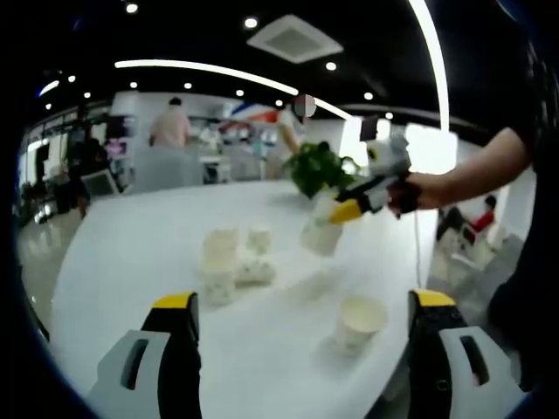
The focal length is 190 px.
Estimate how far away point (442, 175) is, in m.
0.252
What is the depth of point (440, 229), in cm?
248.6
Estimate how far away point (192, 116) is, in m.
3.725
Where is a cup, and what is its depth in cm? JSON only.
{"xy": [363, 316], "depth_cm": 21.3}
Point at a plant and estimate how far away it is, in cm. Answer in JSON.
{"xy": [315, 166], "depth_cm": 76.7}
